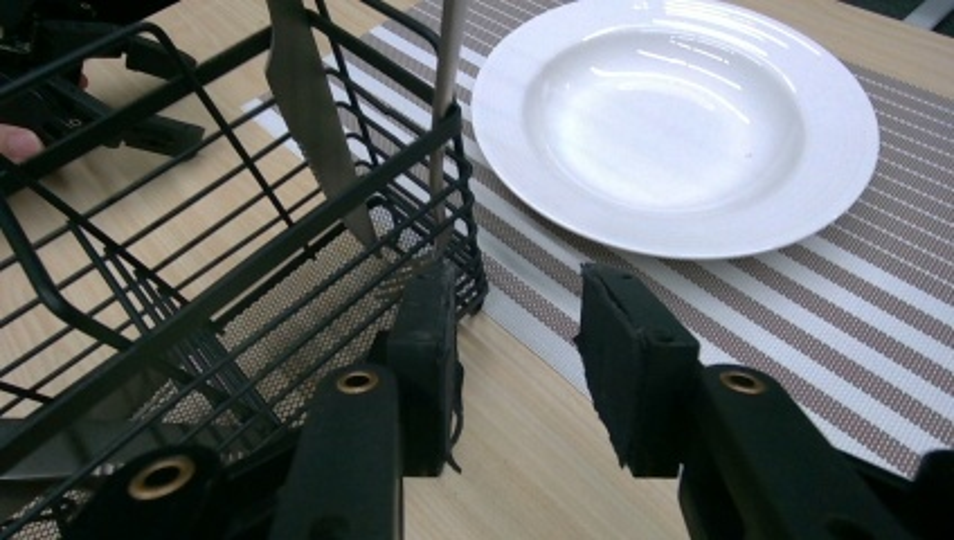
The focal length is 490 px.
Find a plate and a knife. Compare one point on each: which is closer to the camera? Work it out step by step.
Plate: pixel (678, 124), depth ≈ 29.5 cm
Knife: pixel (295, 75), depth ≈ 16.9 cm
Compare the depths: 16.9 < 29.5
Closer to the camera: knife
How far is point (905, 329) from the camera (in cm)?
22.6
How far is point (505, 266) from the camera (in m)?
0.26
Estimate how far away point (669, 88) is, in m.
0.31
